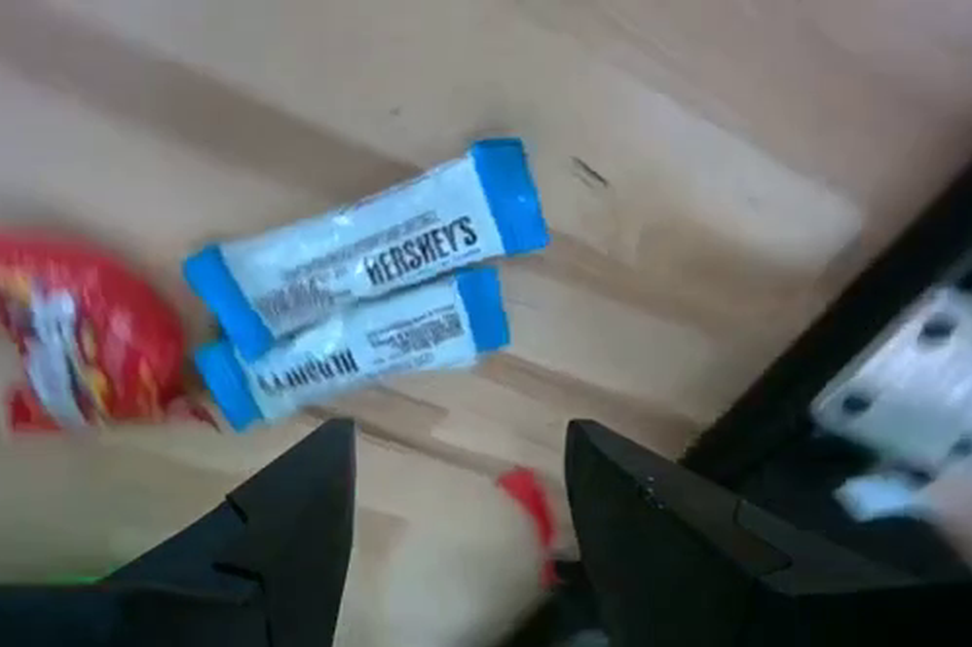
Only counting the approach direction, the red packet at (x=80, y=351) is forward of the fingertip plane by 55 millimeters.
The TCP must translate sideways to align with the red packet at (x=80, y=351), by 97 millimeters left.
